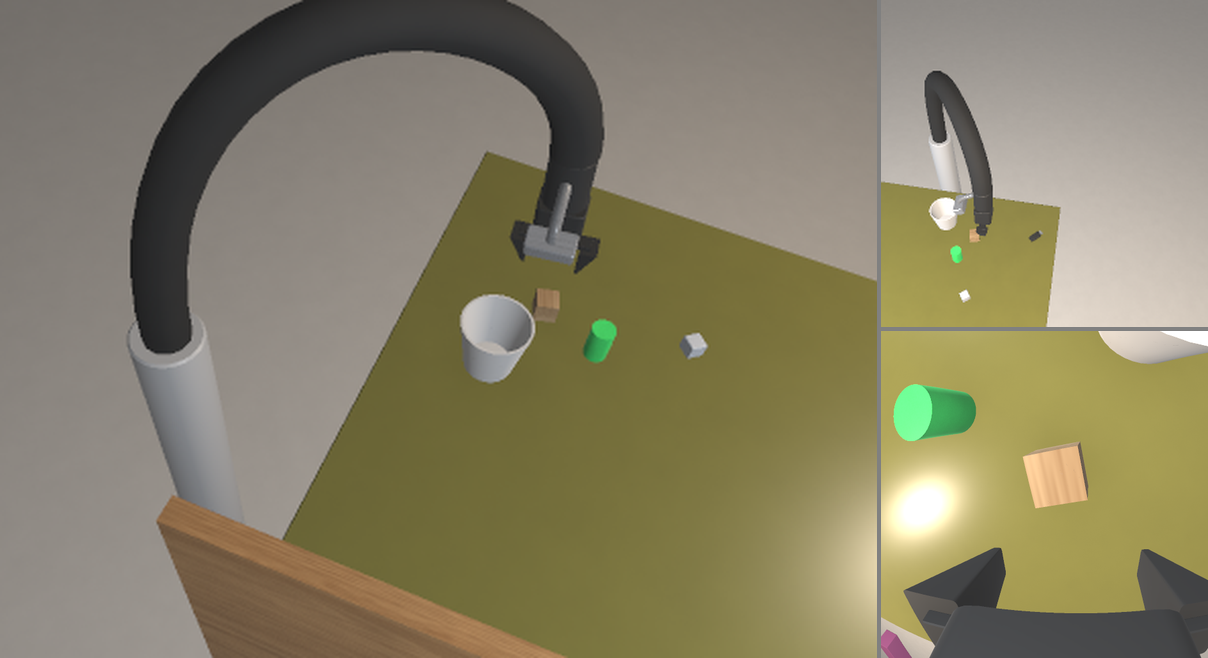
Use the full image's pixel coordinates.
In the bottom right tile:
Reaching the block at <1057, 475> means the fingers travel 1 centimeter left, 3 centimeters up and 3 centimeters forward.
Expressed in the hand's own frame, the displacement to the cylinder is 7 centimeters left, 7 centimeters up and 1 centimeter forward.
